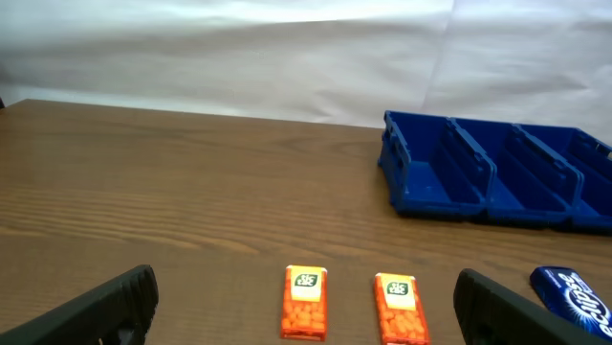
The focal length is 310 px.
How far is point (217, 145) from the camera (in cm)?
50.7
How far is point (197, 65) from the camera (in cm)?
55.9
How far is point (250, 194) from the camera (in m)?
0.401
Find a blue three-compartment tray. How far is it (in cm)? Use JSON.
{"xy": [441, 164], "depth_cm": 45.5}
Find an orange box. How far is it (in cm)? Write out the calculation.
Position in the image: (304, 303)
Endpoints: (283, 302), (326, 304)
Span in the image = √((326 − 283)² + (304 − 302)²) = 43 px
Physical span ≈ 3.6 cm
Depth = focal length × physical span ÷ span in the image = 310 × 3.6 ÷ 43 = 26.0 cm
